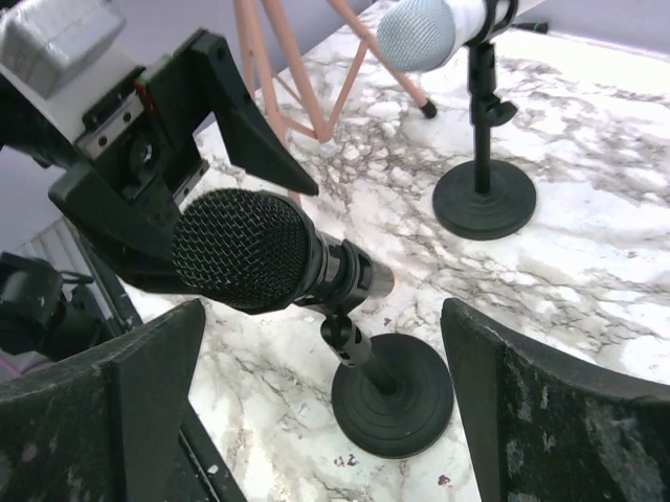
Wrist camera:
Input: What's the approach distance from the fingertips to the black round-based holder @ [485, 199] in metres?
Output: Something like 0.255 m.
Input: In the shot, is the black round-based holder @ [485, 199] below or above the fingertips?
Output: In the shot, the black round-based holder @ [485, 199] is above the fingertips.
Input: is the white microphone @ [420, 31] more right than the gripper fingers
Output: yes
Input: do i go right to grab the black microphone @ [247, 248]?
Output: no
